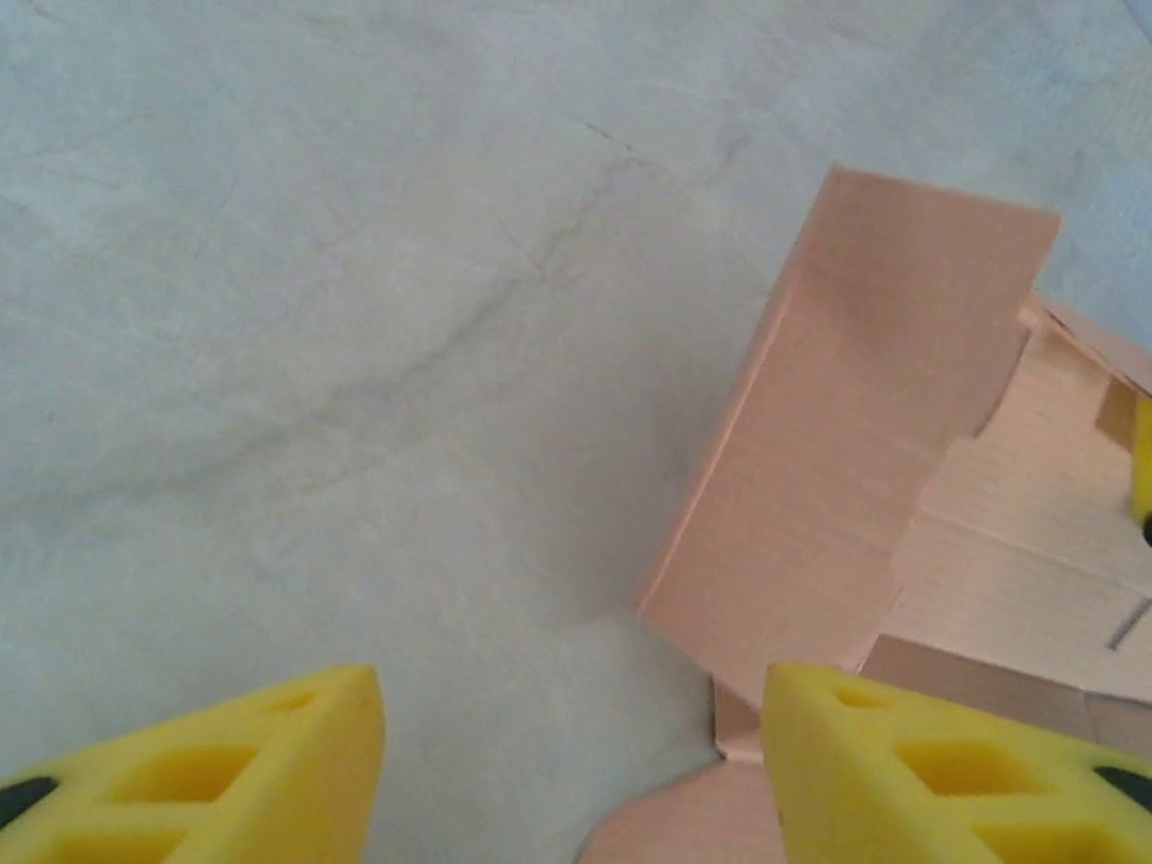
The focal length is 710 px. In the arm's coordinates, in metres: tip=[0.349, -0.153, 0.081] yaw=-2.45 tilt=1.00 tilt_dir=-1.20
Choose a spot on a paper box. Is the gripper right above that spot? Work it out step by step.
Paper box: pixel (886, 463)
Spot straight below the gripper: (435, 734)
Gap right in the picture ≈ 0.061 m
Gap up in the picture ≈ 0.042 m
Picture right, in the arm's axes = (cos(yaw), sin(yaw)) = (cos(-2.45), sin(-2.45)) = (-0.770, -0.638)
Picture up, in the arm's axes = (-sin(yaw), cos(yaw)) = (0.638, -0.770)
Move = gap right × picture right + gap up × picture up = 0.061 × (-0.770, -0.638) + 0.042 × (0.638, -0.770) = (-0.020, -0.071) m
Goal = tip + move = (0.349, -0.153) + (-0.020, -0.071) = (0.329, -0.224) m
Length of the move = √((-0.020)² + (-0.071)²) = 0.074 m
Lined up (within 0.02 m)? 0.074 ≥ 0.02, so no
